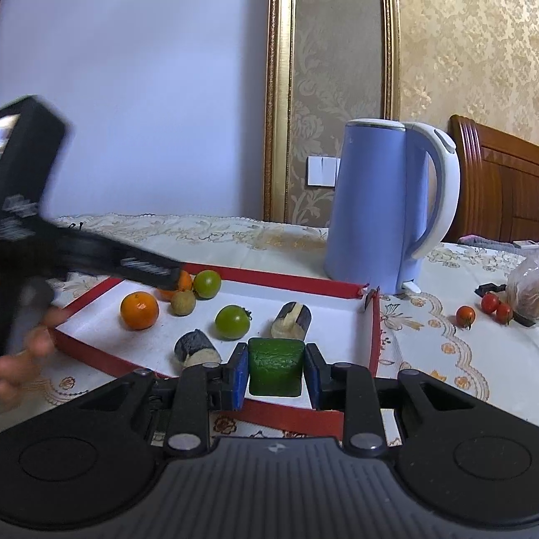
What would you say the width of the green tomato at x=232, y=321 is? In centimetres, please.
Approximately 3.5 centimetres
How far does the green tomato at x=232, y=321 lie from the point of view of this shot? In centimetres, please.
Approximately 29.9 centimetres
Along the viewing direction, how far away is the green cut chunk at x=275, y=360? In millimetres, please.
Approximately 127 millimetres
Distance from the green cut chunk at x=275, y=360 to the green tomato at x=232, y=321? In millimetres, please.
Approximately 177 millimetres
